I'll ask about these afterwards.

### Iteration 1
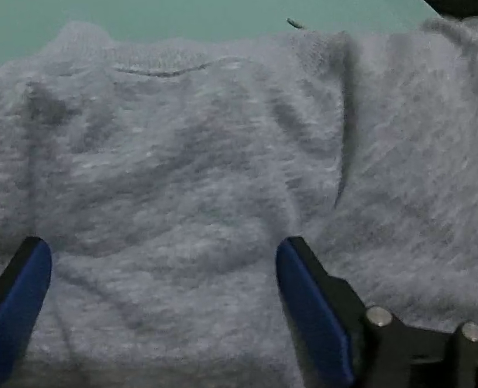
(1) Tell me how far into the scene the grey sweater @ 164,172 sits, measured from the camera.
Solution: 12.1 centimetres.
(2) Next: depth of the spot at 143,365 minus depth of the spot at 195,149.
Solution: -3.6 centimetres.
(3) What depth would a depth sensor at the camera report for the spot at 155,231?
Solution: 11.5 centimetres.
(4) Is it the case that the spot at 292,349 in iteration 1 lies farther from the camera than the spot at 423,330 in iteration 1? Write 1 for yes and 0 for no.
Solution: 1
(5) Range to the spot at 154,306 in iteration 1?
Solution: 10.1 centimetres.

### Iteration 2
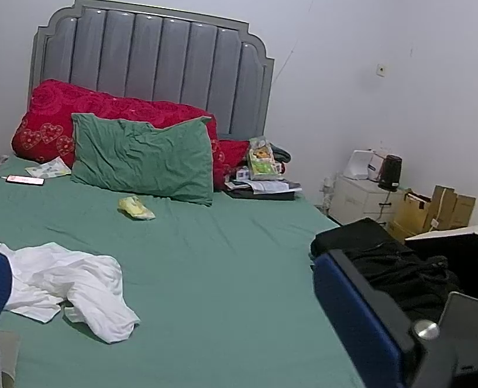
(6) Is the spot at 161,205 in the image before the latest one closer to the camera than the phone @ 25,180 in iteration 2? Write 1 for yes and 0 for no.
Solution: 1
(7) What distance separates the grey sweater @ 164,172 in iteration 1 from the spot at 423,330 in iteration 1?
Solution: 9.5 centimetres.
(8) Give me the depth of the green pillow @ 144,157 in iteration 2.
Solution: 151.7 centimetres.
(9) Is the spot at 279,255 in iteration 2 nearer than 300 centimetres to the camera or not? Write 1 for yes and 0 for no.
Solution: 1
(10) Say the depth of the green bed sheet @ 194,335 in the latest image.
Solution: 71.5 centimetres.
